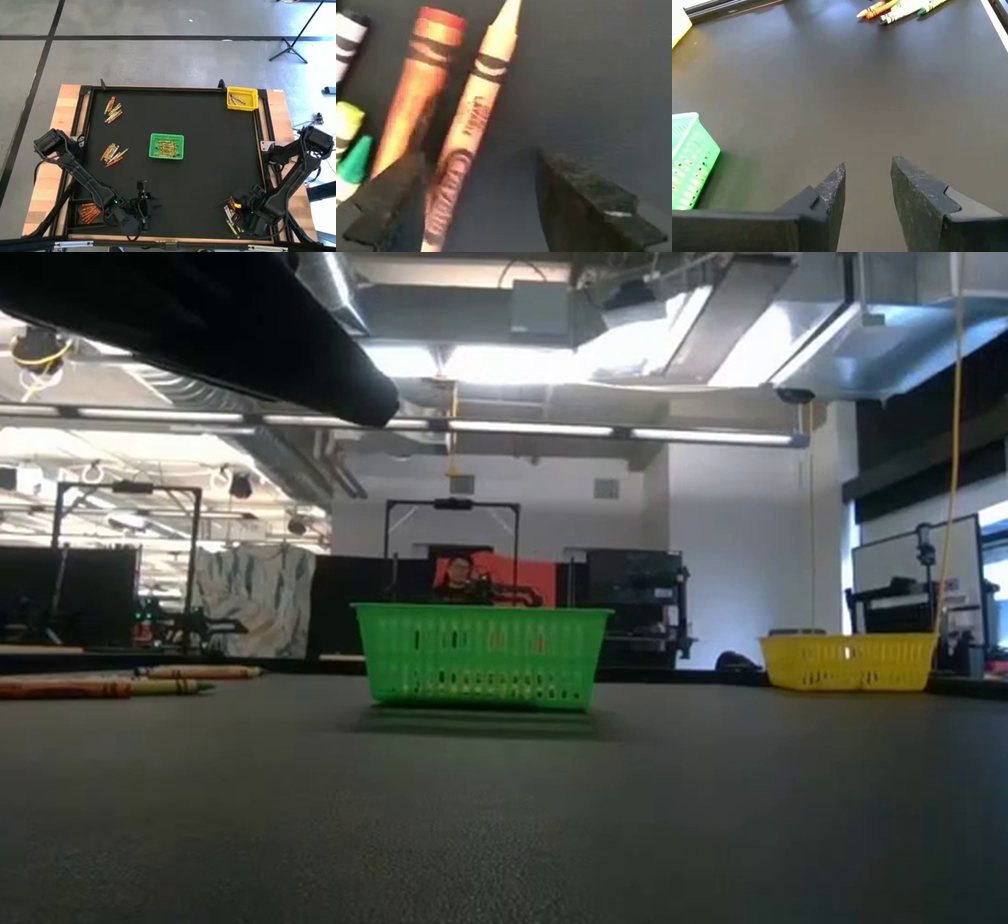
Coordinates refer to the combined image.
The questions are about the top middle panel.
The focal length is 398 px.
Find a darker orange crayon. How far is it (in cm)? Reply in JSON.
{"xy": [420, 89], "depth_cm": 10.5}
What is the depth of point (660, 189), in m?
0.11
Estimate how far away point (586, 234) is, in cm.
7.3
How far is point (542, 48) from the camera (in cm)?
11.0
